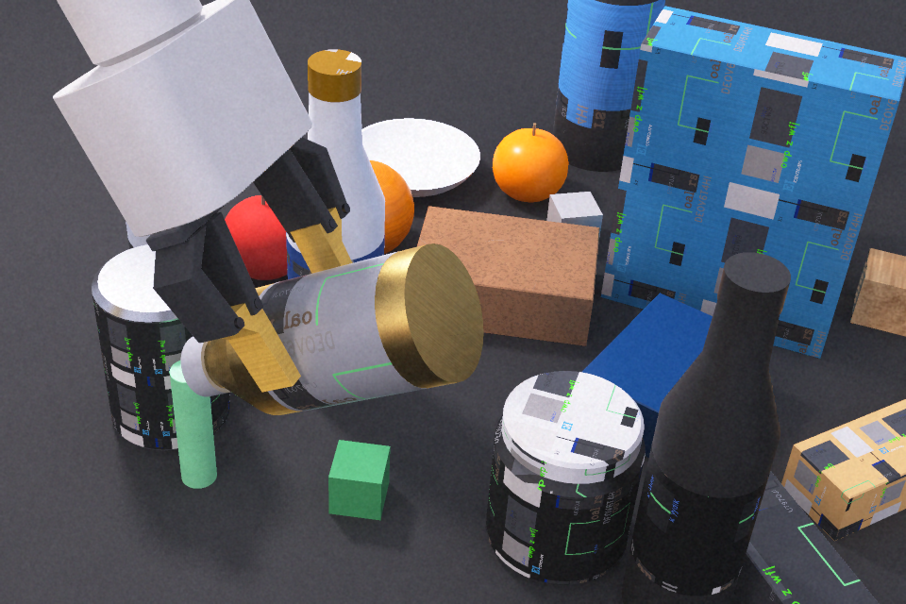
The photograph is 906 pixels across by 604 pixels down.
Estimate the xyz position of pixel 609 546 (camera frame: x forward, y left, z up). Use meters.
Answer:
(0.704, -0.087, -0.136)

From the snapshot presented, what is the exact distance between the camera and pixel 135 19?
490 millimetres

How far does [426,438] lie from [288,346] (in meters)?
0.28

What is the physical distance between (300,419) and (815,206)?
359 millimetres

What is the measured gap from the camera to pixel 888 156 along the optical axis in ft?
3.64

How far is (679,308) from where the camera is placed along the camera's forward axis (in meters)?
0.86

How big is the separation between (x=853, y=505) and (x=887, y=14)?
2.506 ft

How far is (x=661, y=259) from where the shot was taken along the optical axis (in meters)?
0.89

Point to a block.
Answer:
(359, 479)

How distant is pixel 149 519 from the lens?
0.74 m

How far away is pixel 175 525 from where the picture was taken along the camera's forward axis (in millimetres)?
738

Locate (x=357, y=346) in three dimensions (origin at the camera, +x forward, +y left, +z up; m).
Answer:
(0.525, 0.040, -0.019)

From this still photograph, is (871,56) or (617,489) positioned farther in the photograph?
(871,56)

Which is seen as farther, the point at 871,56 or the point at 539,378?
the point at 871,56

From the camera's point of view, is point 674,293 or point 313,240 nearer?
point 313,240

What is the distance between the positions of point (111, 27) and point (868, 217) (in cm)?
71.6

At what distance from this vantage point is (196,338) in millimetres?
521

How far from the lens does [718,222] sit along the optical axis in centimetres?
85.5

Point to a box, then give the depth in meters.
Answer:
[523,271], 0.879 meters
